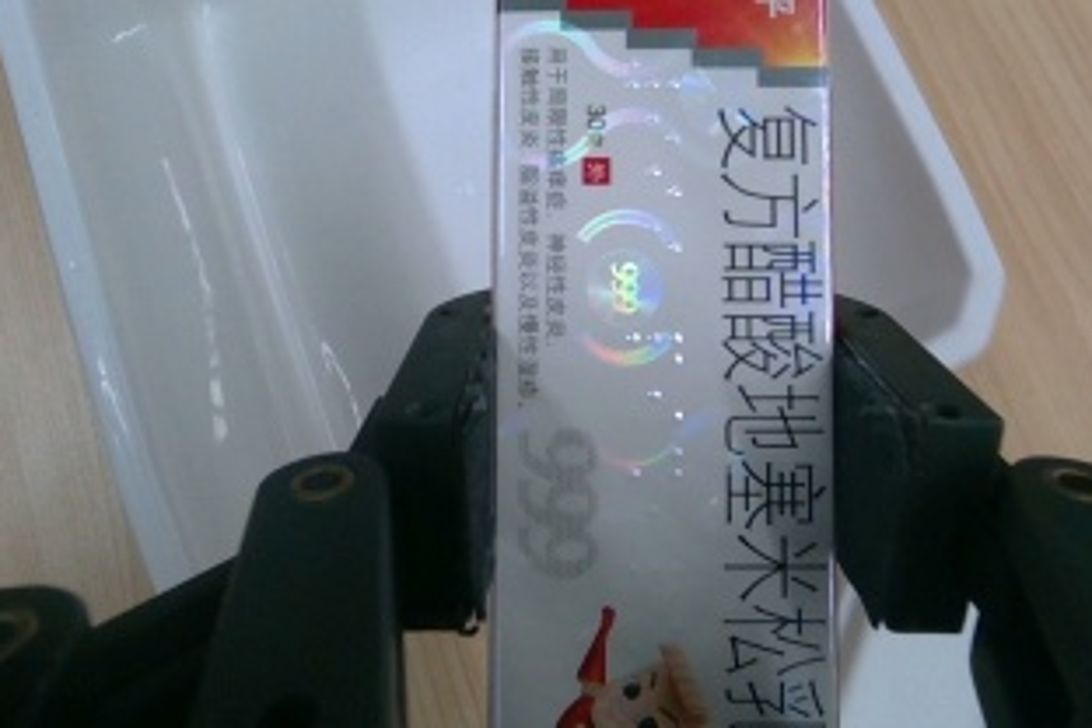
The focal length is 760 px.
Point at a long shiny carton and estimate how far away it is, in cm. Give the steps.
Location: (659, 309)
Opposite edges: (495, 308), (831, 308)
Span in the image = 831 − 495 = 336 px
Real span ≈ 3.8 cm
Depth = focal length × real span ÷ span in the image = 760 × 3.8 ÷ 336 = 8.6 cm
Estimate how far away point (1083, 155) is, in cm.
32.9
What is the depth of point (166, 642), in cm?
6.2
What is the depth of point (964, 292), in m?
0.16
